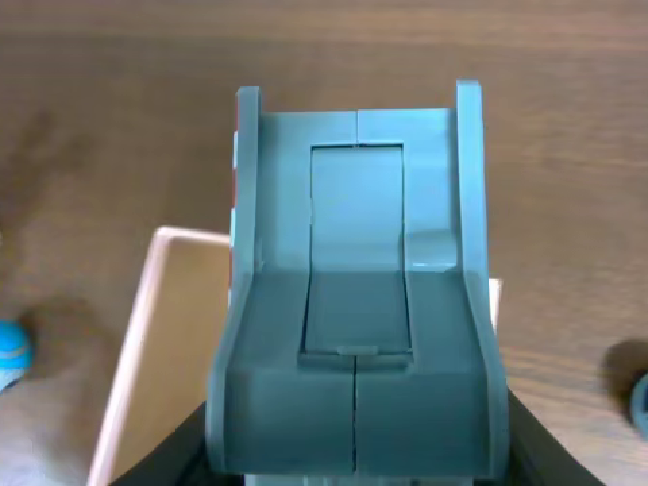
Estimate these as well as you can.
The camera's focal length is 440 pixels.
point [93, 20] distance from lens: 44 centimeters
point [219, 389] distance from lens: 7 centimeters
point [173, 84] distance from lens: 40 centimeters
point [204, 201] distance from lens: 37 centimeters
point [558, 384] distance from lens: 29 centimeters
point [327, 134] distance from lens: 10 centimeters
